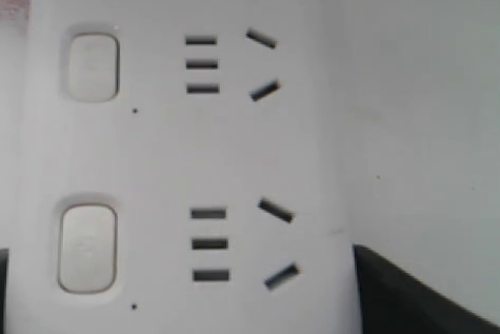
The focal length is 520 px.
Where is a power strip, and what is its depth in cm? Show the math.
Pixel: (181, 287)
Endpoints: (21, 180), (334, 180)
Span in pixels = 334 - 21 = 313 px
Actual span ≈ 6.4 cm
Distance = focal length × actual span / span in pixels = 520 × 6.4 / 313 = 10.6 cm
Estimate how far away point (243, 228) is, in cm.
10.2
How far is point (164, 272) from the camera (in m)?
0.10
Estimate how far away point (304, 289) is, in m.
0.10
